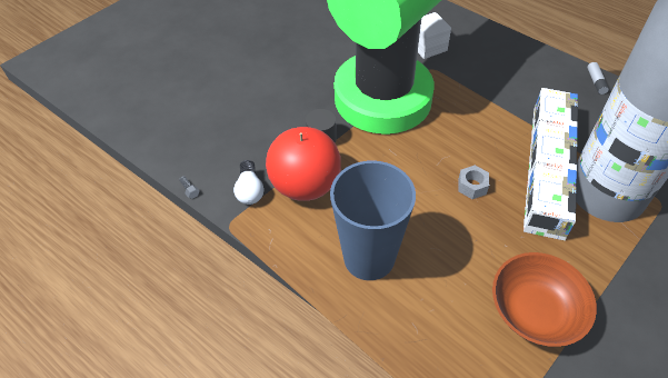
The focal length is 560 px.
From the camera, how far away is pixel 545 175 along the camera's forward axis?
0.595 m

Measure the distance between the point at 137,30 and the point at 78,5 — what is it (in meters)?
1.267

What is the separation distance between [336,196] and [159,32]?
459 mm

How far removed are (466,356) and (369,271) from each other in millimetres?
119

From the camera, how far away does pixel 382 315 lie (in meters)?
0.543

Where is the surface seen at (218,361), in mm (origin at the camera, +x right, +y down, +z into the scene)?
(-229, 346, 1148)

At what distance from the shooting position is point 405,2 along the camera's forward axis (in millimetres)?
540

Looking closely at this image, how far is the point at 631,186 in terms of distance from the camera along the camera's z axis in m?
0.552

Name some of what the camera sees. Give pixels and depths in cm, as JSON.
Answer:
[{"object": "box", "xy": [552, 166], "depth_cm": 60.2}, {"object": "bowl", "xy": [544, 299], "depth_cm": 54.4}, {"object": "bulb", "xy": [248, 183], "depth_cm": 60.5}]

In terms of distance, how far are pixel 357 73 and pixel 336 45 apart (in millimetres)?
141

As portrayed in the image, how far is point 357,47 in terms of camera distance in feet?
2.112

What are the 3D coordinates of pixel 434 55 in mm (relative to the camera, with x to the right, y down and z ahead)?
(141, -188, 779)

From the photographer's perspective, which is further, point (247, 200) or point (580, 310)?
point (247, 200)

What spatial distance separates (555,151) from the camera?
24.20 inches

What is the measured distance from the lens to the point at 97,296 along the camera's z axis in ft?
4.084

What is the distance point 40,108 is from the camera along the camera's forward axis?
1600 millimetres
